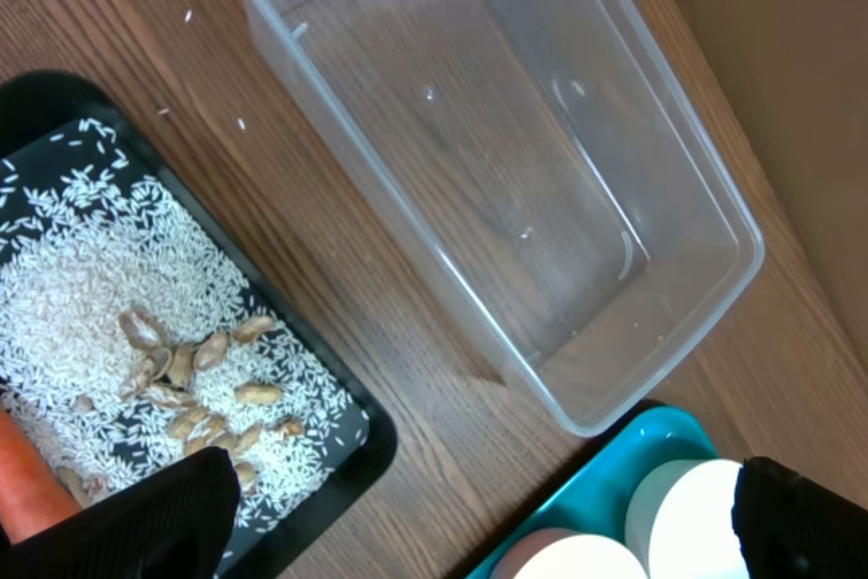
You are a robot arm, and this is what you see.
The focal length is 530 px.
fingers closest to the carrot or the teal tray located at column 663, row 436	the carrot
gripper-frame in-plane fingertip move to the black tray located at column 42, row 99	left 22.2 centimetres, up 4.4 centimetres
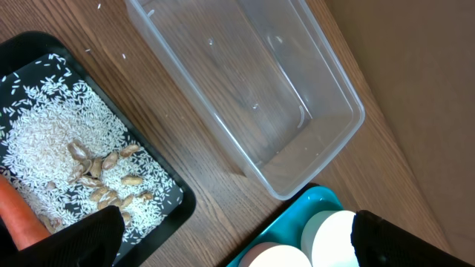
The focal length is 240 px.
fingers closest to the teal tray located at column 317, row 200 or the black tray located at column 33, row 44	the black tray
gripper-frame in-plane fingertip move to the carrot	left 22.0 centimetres, down 13.1 centimetres
